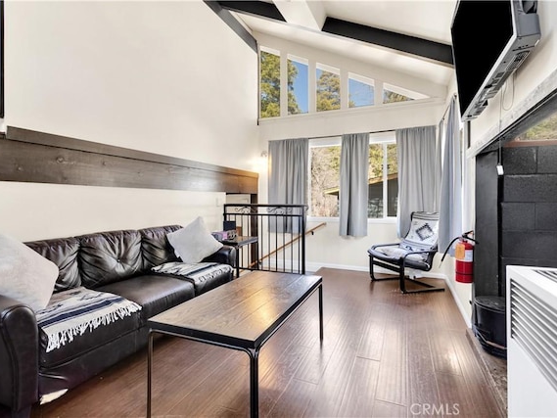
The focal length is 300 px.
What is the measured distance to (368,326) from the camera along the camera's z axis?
9.40ft

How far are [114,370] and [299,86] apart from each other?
510 centimetres

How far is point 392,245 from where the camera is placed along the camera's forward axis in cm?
458

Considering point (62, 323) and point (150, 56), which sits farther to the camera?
point (150, 56)

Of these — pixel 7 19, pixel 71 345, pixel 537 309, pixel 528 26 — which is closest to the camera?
pixel 537 309

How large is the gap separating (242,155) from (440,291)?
12.0 feet

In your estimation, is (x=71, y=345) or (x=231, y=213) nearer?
(x=71, y=345)

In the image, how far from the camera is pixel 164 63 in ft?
11.7

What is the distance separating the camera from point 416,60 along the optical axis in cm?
408

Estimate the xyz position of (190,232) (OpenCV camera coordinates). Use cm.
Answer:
(-101, 27, 338)

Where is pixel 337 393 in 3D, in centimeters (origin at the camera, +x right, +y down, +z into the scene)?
(36, 113, 185)

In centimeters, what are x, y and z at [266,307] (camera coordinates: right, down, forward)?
(-7, 59, 179)

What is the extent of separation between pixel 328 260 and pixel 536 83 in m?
4.21

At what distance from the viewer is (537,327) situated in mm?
1093

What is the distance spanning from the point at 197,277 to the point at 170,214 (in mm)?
1239

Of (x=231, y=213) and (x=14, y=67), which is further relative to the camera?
(x=231, y=213)

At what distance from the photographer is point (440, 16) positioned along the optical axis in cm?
292

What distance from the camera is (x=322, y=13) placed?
3.83 m

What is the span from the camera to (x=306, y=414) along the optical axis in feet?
5.44

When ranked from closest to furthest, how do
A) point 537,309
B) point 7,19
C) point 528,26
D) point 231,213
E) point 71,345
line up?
point 537,309
point 528,26
point 71,345
point 7,19
point 231,213

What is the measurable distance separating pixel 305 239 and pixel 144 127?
331cm

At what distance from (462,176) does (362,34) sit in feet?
7.21

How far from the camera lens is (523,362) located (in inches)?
47.3
